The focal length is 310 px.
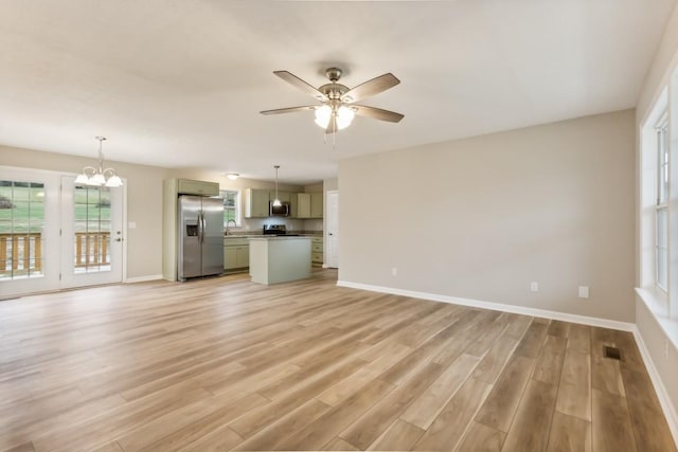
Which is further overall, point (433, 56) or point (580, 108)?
point (580, 108)

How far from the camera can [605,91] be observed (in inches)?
118

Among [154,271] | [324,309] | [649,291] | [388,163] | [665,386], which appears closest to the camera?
[665,386]

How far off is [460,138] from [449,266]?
1.91 m

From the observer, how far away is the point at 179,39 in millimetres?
2137

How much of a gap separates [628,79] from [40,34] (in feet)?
15.1

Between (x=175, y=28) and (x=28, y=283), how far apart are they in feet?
18.6

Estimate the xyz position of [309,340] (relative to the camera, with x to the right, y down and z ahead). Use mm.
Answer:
(-295, 1160, 3164)

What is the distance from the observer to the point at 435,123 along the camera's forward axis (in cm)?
393

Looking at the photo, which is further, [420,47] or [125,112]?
[125,112]

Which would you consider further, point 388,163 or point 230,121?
point 388,163

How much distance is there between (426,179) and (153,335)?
4.21 meters

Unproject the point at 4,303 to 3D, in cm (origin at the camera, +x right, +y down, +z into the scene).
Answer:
(-495, 115, 462)

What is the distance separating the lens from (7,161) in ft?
16.4

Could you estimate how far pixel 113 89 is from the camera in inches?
114

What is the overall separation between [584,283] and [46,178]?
8.23 meters

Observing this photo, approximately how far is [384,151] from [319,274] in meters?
3.44

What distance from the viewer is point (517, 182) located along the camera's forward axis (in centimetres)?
413

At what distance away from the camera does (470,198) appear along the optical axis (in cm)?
453

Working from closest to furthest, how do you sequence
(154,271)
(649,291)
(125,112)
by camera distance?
(649,291) → (125,112) → (154,271)

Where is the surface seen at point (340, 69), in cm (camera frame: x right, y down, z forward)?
(1, -127, 253)

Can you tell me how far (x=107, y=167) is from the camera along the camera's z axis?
6.05 metres

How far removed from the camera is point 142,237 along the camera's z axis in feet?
21.5
